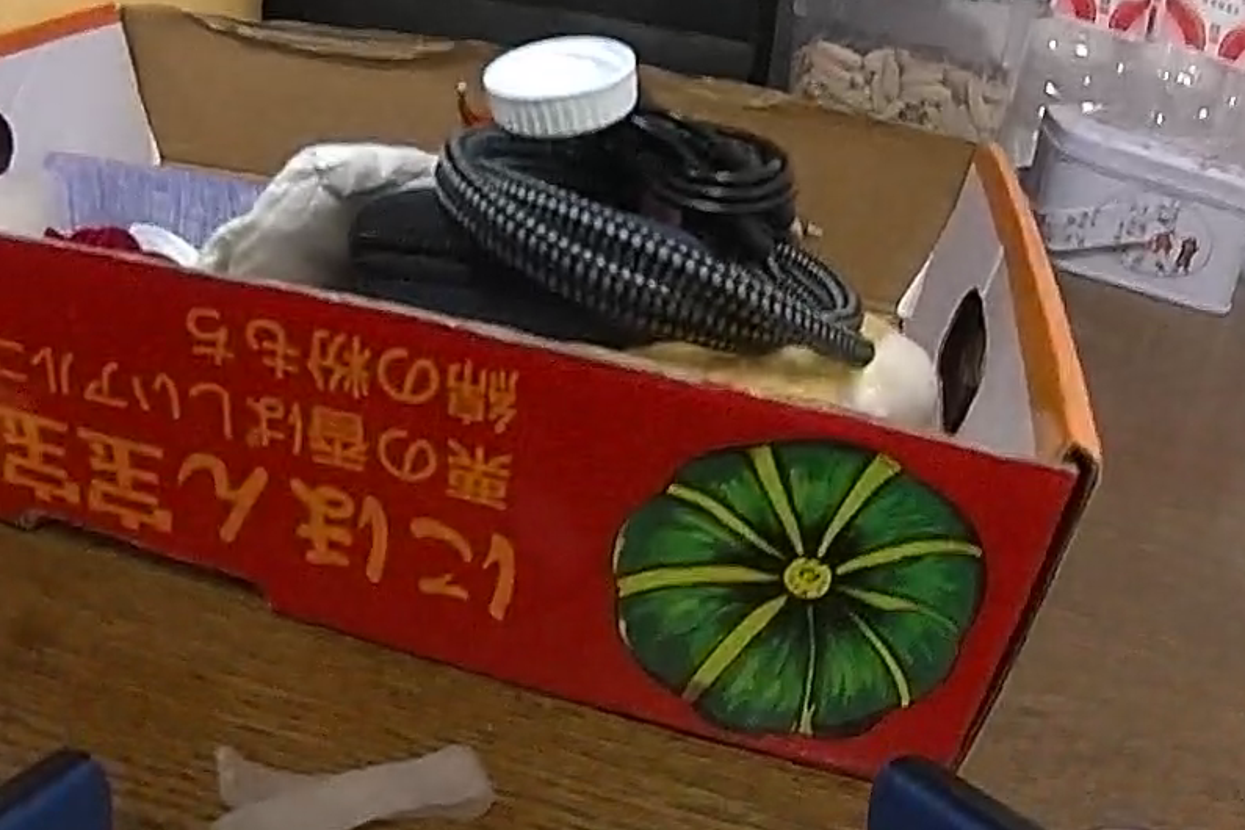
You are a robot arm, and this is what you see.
Need depth of the white ribbed plastic bottle cap @ x=548, y=90 from the camera. I need it in centimetres. 21.4 centimetres.
check: width of the white ribbed plastic bottle cap @ x=548, y=90 < 5.1 centimetres? Yep.
